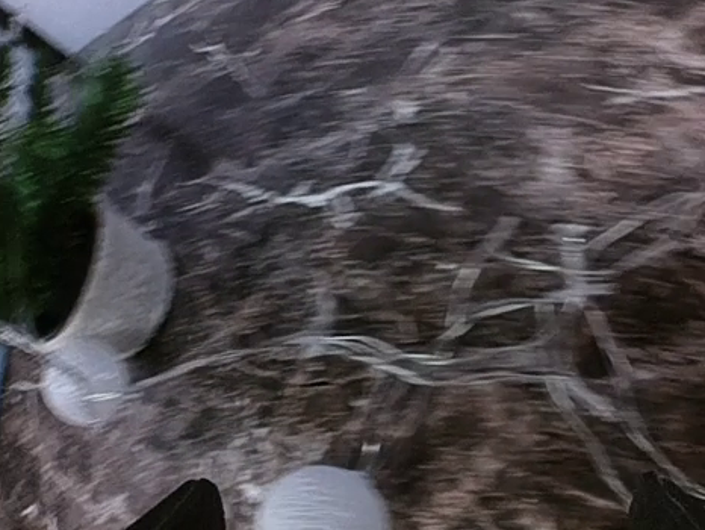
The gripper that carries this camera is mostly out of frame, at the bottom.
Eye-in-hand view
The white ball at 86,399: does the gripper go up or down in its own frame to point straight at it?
down

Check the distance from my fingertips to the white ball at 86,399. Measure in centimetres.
25.4

